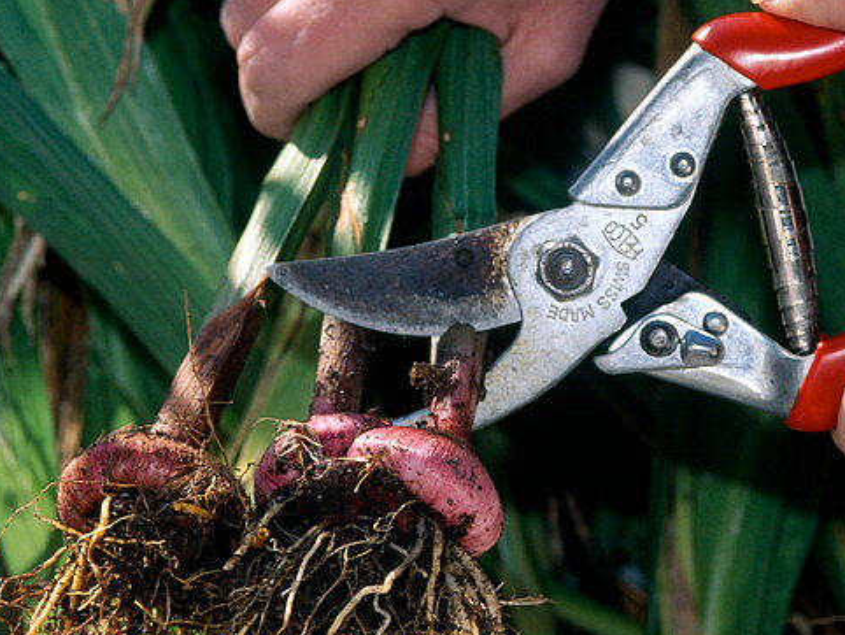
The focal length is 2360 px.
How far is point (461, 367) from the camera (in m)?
0.508
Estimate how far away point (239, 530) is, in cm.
49.0
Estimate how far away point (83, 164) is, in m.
0.593
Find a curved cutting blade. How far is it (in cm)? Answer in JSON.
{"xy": [412, 283], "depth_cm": 50.4}
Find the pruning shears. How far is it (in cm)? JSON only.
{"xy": [656, 188], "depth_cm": 52.3}
